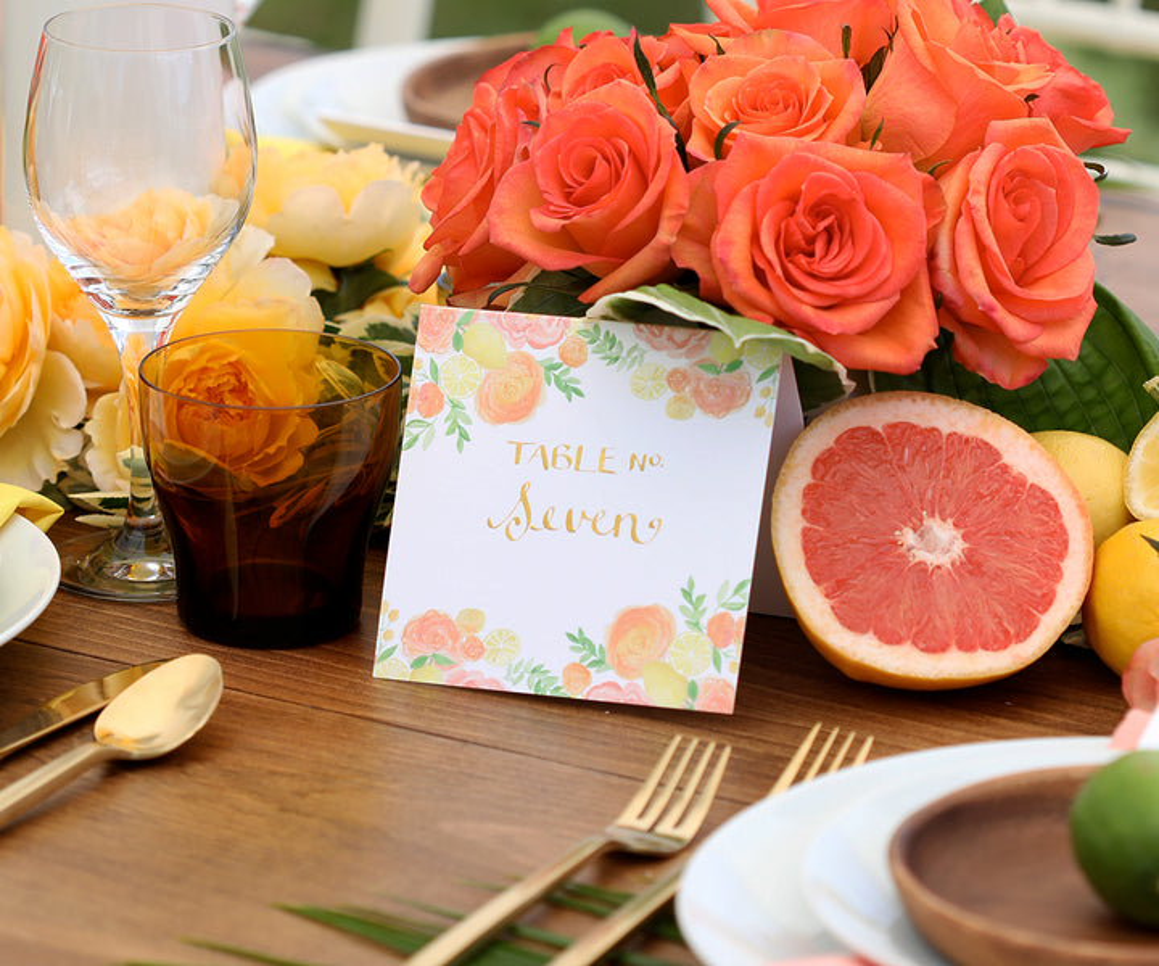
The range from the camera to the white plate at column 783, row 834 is 59.3 centimetres.
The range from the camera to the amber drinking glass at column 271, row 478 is 74.0 centimetres.
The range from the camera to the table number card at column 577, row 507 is 74.1 centimetres.
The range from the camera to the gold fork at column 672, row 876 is 62.9 centimetres.
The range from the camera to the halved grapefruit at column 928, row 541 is 75.0 centimetres.
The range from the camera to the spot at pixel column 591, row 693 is 73.3 centimetres.
